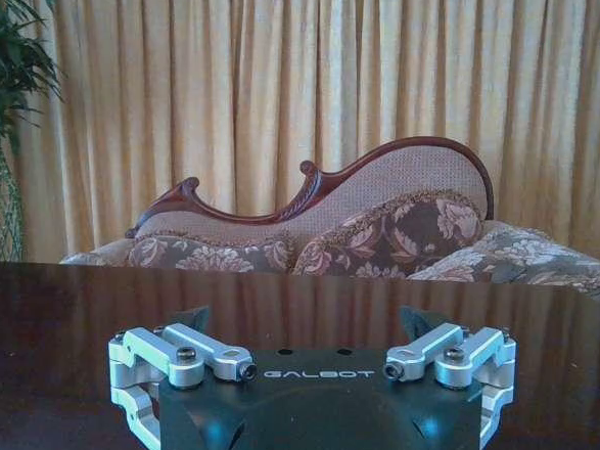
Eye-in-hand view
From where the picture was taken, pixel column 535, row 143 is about 2.25 m away.
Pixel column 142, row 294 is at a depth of 0.58 m.
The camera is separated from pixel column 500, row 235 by 1.49 m.
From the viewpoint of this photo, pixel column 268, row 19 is 2.23 m away.
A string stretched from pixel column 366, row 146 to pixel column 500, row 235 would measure 1.02 m.
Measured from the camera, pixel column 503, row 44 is 2.13 m away.
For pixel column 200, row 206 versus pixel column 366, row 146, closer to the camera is pixel column 200, row 206.
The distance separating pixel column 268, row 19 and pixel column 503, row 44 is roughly 1.28 m.
